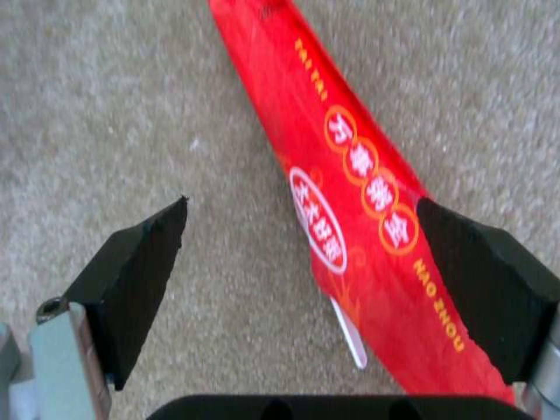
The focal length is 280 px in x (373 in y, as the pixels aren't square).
Camera-to-pixel (257, 208) range? I need it in cm. Digits only.
=> 16.6
If you measured straight from pixel (291, 352) to pixel (46, 72) with a ruler, what would you get? I need it in cm. Digits only.
=> 20.3
camera to pixel (371, 22) distance pls
I need it in cm. Digits only.
=> 16.6
Of pixel (132, 325) and pixel (291, 352), which one is farther from the camera?
=> pixel (291, 352)
need distance pixel (166, 361) to pixel (257, 208)
I need it in cm. Digits only.
=> 8.6
Along the viewing direction, how far away is pixel (166, 361)? I need it in cm. Digits only.
=> 16.5
How far off is pixel (534, 56) from whoever took this picture? I need it in cm. Digits only.
=> 15.7
Camera distance of pixel (46, 72)? I need it in cm. Digits only.
=> 18.1
